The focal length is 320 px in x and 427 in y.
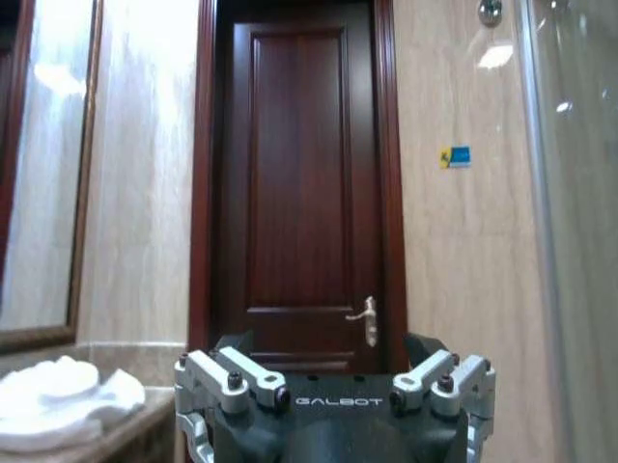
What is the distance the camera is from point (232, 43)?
1.386 meters

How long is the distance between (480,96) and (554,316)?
684 mm

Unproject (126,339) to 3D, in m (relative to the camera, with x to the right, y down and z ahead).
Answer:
(-0.710, 0.296, 1.173)

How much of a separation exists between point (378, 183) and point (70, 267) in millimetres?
1163

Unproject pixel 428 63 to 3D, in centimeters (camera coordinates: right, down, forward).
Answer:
(45.8, -51.8, 126.5)

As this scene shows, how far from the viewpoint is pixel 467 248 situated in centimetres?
119.9

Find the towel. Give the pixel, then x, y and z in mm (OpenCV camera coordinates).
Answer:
[57,405], at (-583, 292, 704)

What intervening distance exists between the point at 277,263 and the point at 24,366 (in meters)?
0.816

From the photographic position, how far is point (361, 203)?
1303 mm

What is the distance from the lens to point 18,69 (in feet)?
4.197

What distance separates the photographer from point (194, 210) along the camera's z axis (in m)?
1.195

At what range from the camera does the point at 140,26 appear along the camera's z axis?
1.311 metres

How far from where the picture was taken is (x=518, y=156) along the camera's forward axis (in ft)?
4.071

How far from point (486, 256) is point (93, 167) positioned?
1.550 metres

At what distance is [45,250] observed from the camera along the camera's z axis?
3.962 ft
